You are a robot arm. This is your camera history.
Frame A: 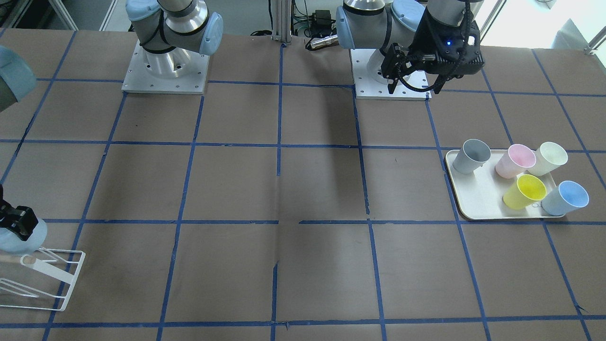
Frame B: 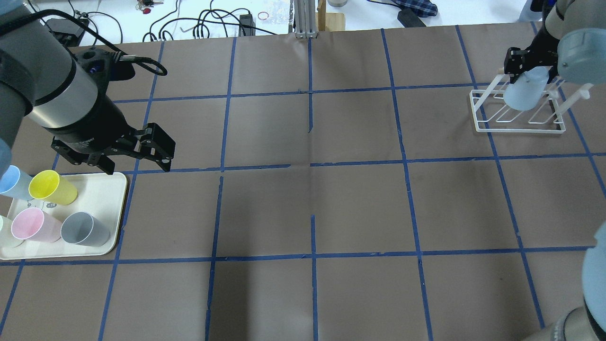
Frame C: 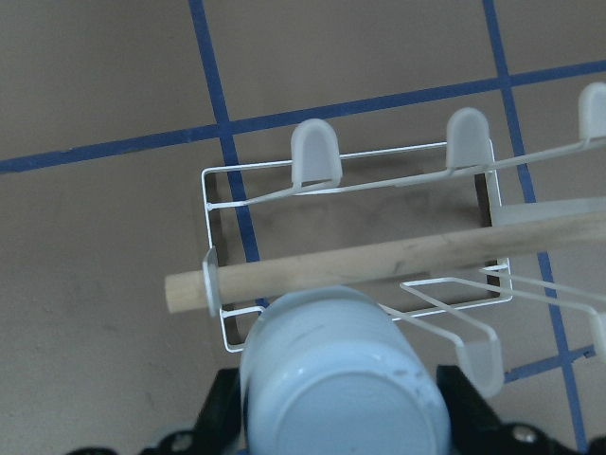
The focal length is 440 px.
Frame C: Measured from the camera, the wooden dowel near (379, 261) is 6.4 inches away.
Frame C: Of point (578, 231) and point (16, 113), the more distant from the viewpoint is point (16, 113).
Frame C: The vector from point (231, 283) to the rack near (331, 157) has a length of 2.6 inches.
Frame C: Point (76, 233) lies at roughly 12.2 inches from the camera.
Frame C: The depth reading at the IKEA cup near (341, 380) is 5.1 inches.
